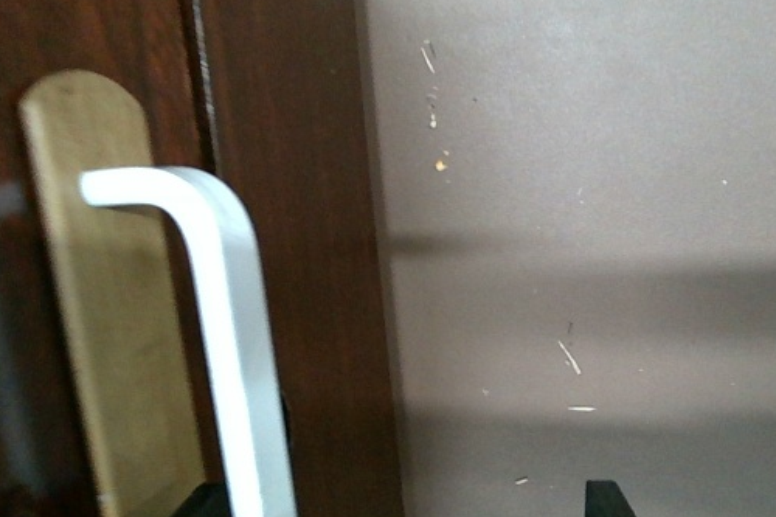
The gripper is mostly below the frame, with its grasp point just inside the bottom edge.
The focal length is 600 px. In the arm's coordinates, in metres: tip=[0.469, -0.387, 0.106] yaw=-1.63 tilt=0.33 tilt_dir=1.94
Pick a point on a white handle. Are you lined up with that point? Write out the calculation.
White handle: at (239, 404)
Where the gripper would land: (499, 353)
Offset right in the image ≈ -0.022 m
Offset up in the image ≈ 0.043 m, after correcting for the viewing angle (in raw pixels, the point is below the landing spot)
Image right, in the arm's axes = (cos(yaw), sin(yaw)) = (cos(-1.63), sin(-1.63)) = (-0.059, -0.998)
Image up, in the arm's axes = (-sin(yaw), cos(yaw)) = (0.998, -0.059)
Move = offset right · image right + offset up · image up = -0.022 · (-0.059, -0.998) + 0.043 · (0.998, -0.059) = (0.044, 0.019) m
Goal = tip + move = (0.469, -0.387) + (0.044, 0.019) = (0.513, -0.368) m
Length of the move = √(0.044² + 0.019²) = 0.048 m
Lined up (within 0.02 m)? 0.048 ≥ 0.02, so no
